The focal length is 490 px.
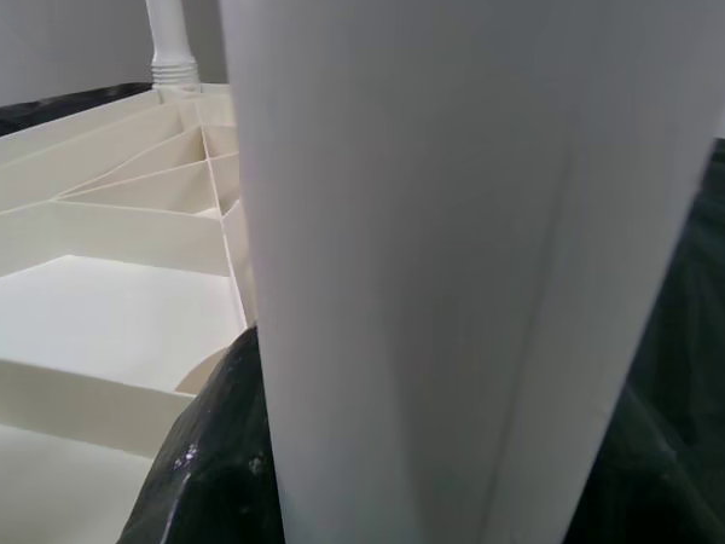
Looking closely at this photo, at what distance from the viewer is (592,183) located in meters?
0.05

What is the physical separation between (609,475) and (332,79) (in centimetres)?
5.4

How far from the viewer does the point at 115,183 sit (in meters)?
0.26

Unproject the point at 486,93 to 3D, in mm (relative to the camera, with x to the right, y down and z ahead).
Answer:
(12, -17, 45)

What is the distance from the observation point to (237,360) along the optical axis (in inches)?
2.64

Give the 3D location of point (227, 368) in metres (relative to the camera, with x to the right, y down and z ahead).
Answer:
(-0.018, 0.013, 0.066)

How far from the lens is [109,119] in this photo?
1.173 ft

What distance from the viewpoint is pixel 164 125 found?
375 mm

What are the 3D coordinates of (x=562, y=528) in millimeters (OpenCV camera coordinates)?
(24, 31, 58)

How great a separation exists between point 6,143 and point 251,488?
31.9 cm

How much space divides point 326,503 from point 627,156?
0.05 m

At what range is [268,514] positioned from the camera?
5.8 centimetres

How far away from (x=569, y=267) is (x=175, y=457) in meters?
0.05

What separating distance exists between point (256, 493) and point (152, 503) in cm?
1.2

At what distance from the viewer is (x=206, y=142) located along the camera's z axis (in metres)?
0.34

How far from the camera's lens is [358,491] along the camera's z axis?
0.06 meters

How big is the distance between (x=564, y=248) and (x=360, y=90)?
0.03m

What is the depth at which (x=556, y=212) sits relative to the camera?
4.9 centimetres
